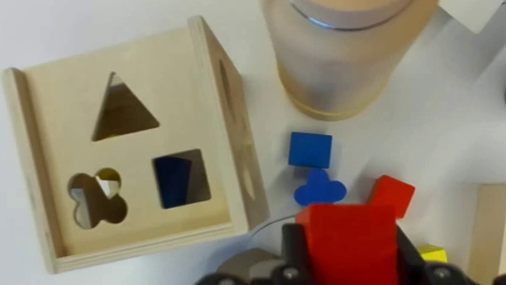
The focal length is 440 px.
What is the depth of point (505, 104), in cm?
38.9
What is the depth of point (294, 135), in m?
0.391
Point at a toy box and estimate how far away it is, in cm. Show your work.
Pixel: (132, 155)
Edge pixels: (113, 46), (161, 249)
Apparent size = sqrt((161 - 113)**2 + (249 - 46)**2) = 209 px
Physical size ~ 13.7 cm
Depth = focal length * physical size / apparent size = 440 * 13.7 / 209 = 28.8 cm
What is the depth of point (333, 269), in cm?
14.8
